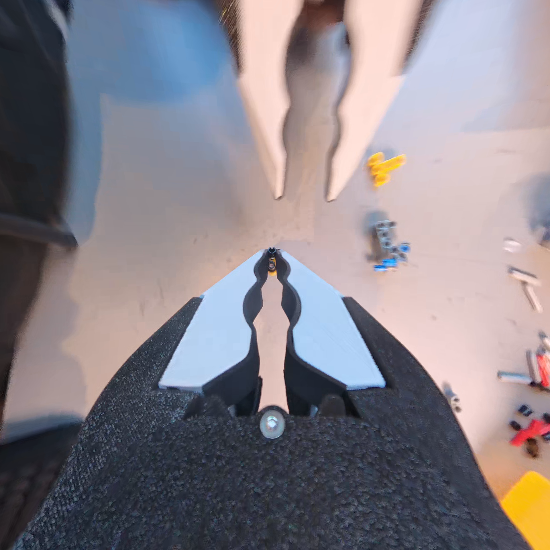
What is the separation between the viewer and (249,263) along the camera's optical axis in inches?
4.71

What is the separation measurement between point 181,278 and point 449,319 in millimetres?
229

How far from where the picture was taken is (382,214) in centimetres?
19.1

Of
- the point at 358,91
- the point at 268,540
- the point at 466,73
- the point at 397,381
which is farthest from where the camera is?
the point at 466,73

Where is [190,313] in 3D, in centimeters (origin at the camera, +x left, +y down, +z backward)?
(3.2, 1.5, -8.7)

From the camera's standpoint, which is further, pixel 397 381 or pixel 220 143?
pixel 220 143

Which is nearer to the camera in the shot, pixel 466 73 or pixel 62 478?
pixel 62 478

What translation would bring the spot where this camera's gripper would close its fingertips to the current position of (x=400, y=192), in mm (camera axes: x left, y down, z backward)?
(-103, -53, -37)

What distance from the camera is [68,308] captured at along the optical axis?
0.201 m

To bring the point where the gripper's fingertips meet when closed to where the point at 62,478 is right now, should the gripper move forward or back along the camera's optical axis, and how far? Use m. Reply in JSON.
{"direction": "back", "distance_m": 0.106}

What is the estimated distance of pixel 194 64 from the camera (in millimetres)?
186

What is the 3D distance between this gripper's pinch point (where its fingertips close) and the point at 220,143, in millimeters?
111

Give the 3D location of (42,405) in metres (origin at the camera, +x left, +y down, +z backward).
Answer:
(0.208, 0.116, -0.206)

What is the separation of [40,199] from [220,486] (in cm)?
22.7

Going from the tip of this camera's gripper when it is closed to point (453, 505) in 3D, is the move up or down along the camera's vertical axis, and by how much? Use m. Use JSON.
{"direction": "down", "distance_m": 0.055}

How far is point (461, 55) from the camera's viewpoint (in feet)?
0.596

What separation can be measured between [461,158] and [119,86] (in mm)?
285

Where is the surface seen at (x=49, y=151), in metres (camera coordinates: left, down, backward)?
(0.172, -0.094, -0.176)

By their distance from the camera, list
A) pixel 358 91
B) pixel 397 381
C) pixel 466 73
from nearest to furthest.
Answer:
pixel 397 381 → pixel 358 91 → pixel 466 73

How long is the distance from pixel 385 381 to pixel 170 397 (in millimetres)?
58

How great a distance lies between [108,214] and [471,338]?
0.325 metres

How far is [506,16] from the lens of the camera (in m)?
0.179

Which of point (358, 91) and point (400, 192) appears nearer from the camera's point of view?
point (358, 91)

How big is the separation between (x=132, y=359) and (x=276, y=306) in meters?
0.135

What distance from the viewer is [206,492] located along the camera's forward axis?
0.042m

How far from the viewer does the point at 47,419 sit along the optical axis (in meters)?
0.207

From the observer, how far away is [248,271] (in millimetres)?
112
